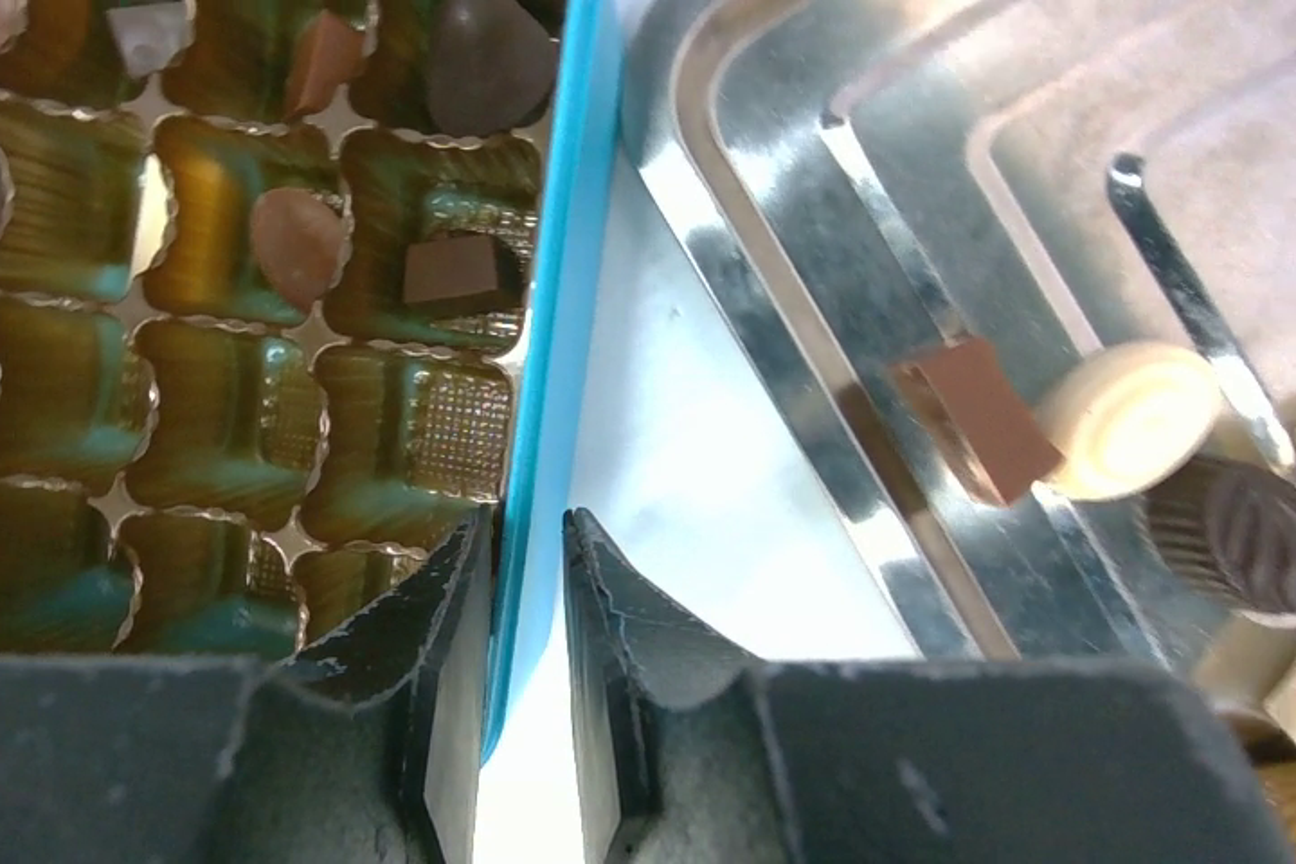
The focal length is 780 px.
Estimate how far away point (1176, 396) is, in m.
0.158
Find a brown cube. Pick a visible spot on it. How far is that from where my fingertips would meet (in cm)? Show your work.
Where the fingertips would meet: pixel (526, 522), depth ≈ 15.0 cm
Brown cube: pixel (980, 416), depth ≈ 16.3 cm
Forward = object depth − fingertip depth = 16.3 − 15.0 = 1.3 cm
Right of the fingertips ≈ 9.5 cm
Down from the fingertips ≈ -2.1 cm
Straight-line distance = √(forward² + right² + down²) = √(1.3² + 9.5² + (-2.1)²) = 9.8 cm
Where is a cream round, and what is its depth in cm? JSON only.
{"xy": [1136, 416], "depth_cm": 16.0}
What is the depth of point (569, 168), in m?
0.138
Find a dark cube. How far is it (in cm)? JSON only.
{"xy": [454, 276], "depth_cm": 17.5}
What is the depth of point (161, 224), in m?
0.176
